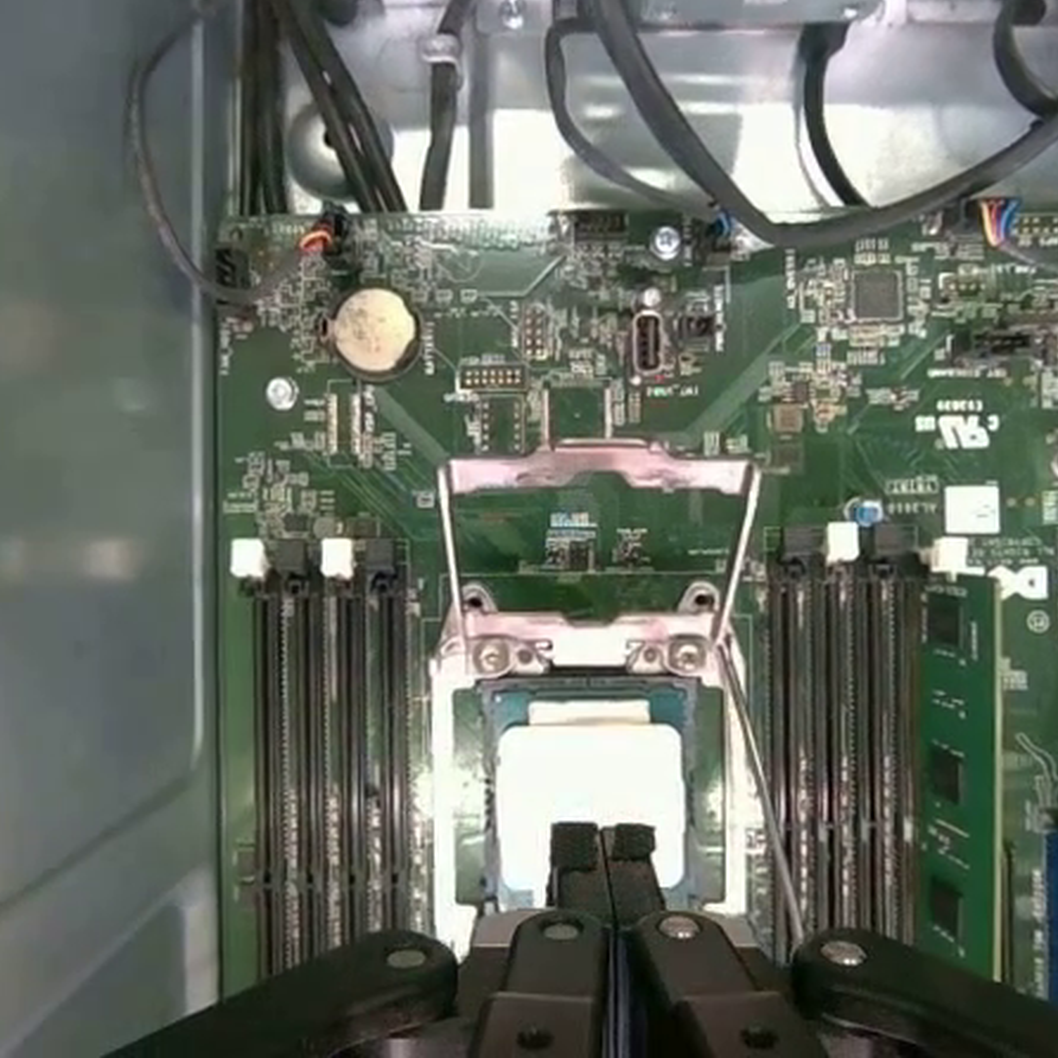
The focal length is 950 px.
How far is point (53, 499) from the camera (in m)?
0.162
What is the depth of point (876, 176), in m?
0.243
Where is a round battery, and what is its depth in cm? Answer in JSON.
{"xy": [371, 330], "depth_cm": 22.5}
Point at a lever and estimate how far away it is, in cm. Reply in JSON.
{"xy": [746, 750], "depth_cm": 22.6}
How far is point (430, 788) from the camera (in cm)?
22.8
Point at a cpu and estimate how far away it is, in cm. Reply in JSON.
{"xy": [591, 781], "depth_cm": 21.9}
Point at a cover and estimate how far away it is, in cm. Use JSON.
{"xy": [601, 473], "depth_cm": 23.0}
